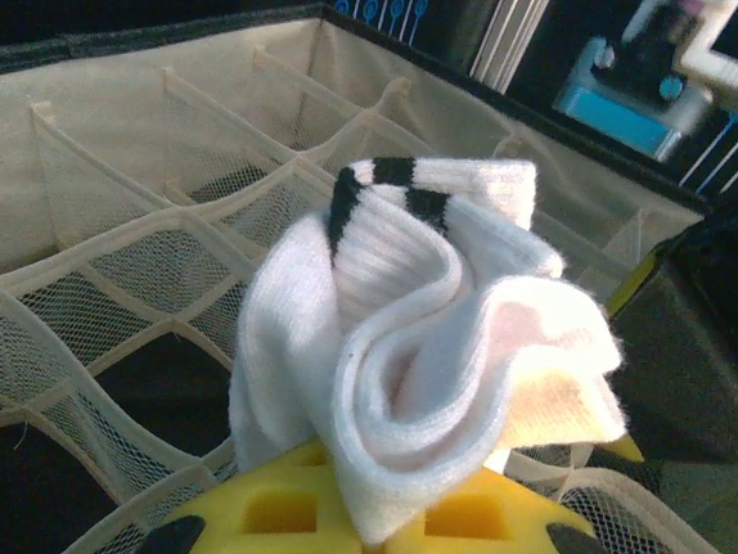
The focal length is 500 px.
<question>Compared to pixel column 184, row 117, how much farther from the lens is pixel column 585, row 19? Give it in centimetres.</question>
<answer>28.7 cm farther.</answer>
<question>From the camera, how far is the organizer at column 148, row 93? Give it in centimetres.</question>
<answer>24.3 cm, roughly.</answer>
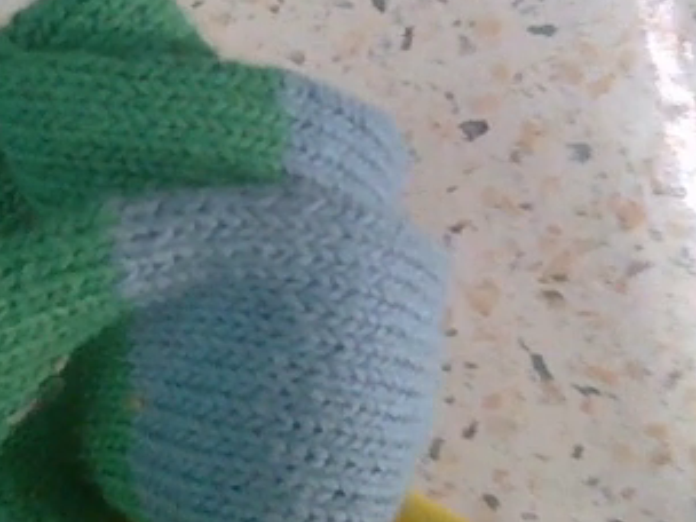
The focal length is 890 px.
<question>Compared to the grey-blue sock at column 202, row 326, how much farther from the lens is pixel column 447, row 218? Give it in centimetres.</question>
<answer>6.2 cm farther.</answer>
<question>From the camera, how far is pixel column 30, row 417? Give it in centimetres.</question>
<answer>6.3 cm, roughly.</answer>
